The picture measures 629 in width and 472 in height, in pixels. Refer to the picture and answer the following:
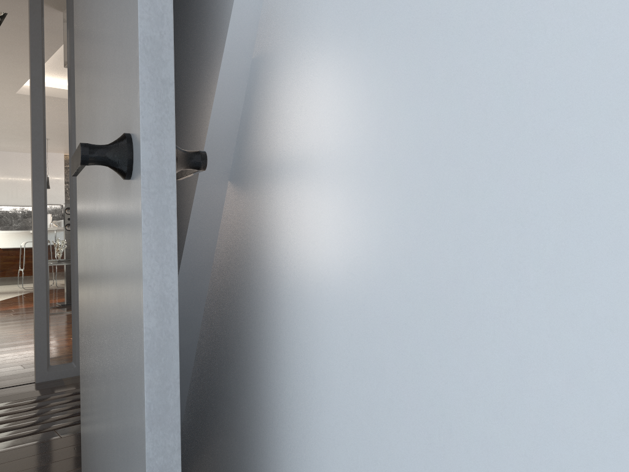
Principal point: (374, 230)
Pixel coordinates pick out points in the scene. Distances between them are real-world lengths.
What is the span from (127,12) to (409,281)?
0.53 meters

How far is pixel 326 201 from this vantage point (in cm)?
62

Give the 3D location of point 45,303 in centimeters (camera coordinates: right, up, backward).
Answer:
(-197, -44, -324)

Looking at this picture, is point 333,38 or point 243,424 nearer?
point 333,38

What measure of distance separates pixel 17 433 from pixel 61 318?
105 centimetres

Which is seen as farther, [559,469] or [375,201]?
[375,201]

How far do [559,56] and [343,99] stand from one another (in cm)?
28

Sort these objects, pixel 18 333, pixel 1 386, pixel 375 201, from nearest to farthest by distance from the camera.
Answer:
pixel 375 201
pixel 1 386
pixel 18 333

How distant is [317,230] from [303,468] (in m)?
0.31

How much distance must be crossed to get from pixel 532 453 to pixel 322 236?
345 mm

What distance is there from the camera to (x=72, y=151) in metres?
3.35

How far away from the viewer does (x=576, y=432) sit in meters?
0.34

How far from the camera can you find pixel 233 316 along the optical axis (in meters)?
0.92

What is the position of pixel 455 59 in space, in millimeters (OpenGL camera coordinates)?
(65, 136, -430)

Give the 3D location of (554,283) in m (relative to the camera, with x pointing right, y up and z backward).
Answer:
(0.12, -0.03, -0.35)

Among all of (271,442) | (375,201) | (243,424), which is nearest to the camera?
(375,201)

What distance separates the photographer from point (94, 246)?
1.08 metres

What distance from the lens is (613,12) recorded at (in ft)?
1.03

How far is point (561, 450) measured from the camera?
0.35 meters

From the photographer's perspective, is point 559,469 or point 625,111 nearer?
point 625,111

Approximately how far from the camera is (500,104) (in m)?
0.39

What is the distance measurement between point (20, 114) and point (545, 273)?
848 centimetres

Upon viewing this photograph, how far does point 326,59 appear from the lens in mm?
617
